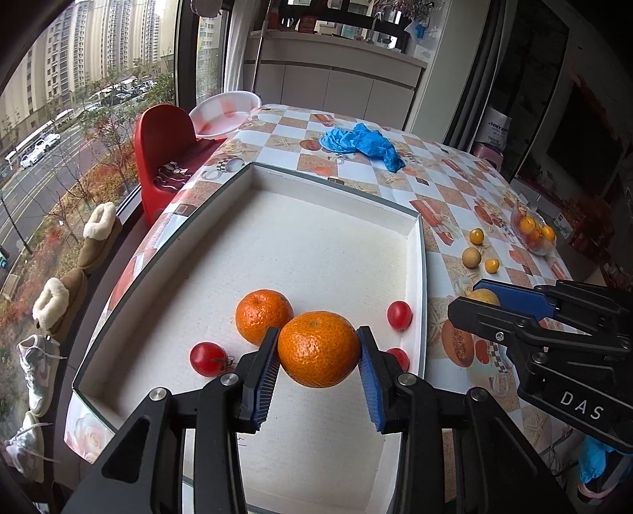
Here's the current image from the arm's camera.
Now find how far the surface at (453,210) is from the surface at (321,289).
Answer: Somewhere around 290 mm.
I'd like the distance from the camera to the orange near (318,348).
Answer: About 94 mm.
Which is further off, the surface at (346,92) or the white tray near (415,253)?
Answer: Farther: the surface at (346,92)
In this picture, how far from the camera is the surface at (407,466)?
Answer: Roughly 42 mm.
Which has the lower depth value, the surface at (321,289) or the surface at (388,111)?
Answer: Closer: the surface at (321,289)
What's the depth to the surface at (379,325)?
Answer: Roughly 195 mm from the viewpoint.
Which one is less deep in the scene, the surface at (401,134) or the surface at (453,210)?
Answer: Should be the surface at (453,210).
